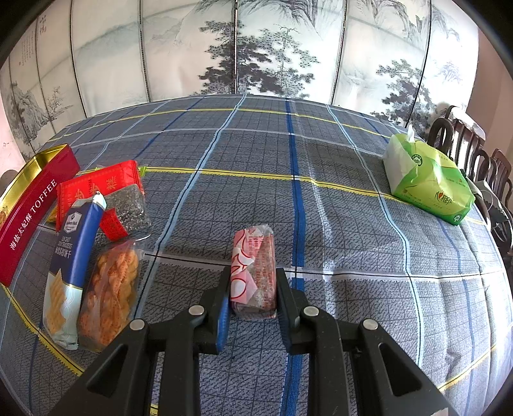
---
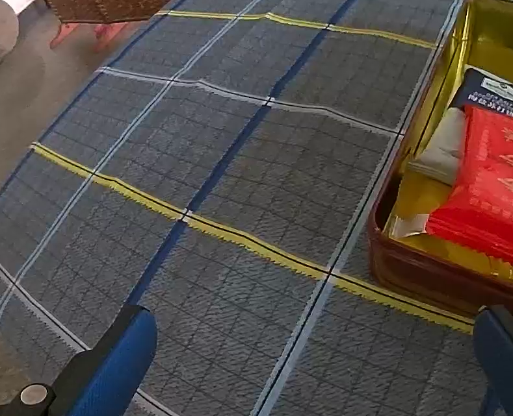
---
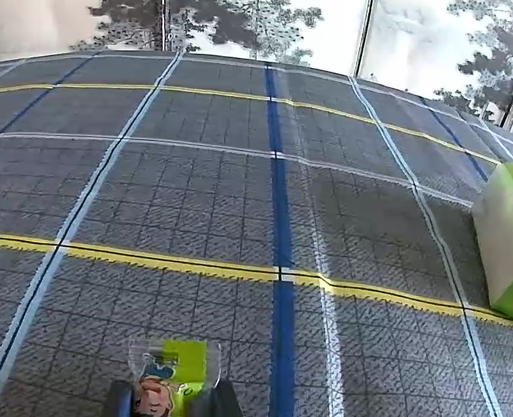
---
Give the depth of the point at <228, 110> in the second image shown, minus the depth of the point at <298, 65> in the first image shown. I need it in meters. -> -0.376 m
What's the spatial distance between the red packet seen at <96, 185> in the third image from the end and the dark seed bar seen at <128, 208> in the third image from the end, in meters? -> 0.071 m
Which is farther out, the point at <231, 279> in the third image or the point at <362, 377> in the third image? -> the point at <231, 279> in the third image
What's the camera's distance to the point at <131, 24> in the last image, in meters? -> 0.813 m
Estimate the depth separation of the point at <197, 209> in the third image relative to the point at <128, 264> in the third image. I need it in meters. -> 0.038 m
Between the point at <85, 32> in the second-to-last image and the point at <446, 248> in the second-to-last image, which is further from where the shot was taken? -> the point at <85, 32> in the second-to-last image
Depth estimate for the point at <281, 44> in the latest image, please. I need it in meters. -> 0.893 m
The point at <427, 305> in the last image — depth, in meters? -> 0.174 m
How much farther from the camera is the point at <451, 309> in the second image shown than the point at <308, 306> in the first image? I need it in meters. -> 0.106 m
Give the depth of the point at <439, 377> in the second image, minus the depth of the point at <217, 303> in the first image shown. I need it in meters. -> 0.089 m
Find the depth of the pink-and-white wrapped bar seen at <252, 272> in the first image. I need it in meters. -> 0.099 m
